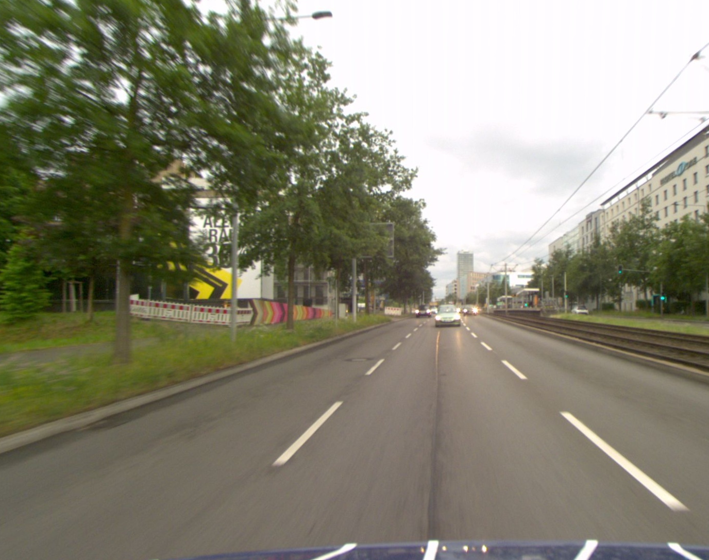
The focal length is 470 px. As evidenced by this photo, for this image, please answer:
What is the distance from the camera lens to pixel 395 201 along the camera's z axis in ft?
137

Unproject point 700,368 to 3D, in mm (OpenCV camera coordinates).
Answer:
(8768, 2221, 10444)

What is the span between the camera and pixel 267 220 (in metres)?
19.3

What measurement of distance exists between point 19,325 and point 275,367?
1466 cm

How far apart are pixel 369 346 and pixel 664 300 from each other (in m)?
61.2

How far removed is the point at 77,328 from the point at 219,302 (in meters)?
9.34

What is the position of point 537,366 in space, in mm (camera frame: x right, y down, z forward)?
(4721, 2183, 11245)

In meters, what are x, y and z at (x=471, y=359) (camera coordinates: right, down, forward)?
(3.50, 2.34, 13.31)

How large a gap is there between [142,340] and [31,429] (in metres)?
8.17

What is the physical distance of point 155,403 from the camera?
8709mm

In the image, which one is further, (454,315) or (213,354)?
(454,315)

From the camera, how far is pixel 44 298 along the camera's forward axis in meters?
23.0

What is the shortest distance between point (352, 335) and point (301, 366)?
12.2 metres

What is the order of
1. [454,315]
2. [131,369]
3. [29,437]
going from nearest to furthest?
[29,437] → [131,369] → [454,315]

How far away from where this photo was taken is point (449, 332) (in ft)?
82.7

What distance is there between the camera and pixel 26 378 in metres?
8.49

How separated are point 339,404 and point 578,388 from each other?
4422 millimetres

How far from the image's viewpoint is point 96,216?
14549 mm

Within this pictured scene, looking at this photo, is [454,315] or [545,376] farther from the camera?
[454,315]

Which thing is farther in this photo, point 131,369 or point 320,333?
point 320,333

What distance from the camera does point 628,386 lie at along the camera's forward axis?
793cm

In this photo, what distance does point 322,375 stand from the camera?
11.6m

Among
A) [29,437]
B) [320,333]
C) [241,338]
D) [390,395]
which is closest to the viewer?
[29,437]
